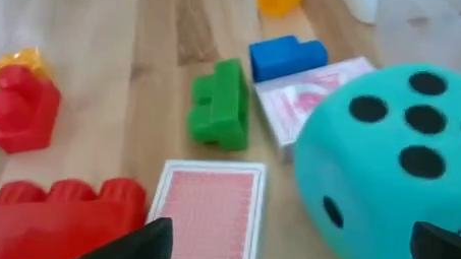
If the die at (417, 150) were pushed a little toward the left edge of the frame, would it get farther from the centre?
no

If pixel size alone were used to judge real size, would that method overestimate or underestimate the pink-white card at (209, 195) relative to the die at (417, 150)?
underestimate

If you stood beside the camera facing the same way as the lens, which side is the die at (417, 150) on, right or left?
right

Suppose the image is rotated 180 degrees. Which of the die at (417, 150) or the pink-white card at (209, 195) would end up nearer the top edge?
the pink-white card

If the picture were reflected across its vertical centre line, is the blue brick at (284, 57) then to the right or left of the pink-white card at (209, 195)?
left

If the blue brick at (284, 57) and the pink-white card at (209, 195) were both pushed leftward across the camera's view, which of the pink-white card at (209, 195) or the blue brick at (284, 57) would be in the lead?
the pink-white card

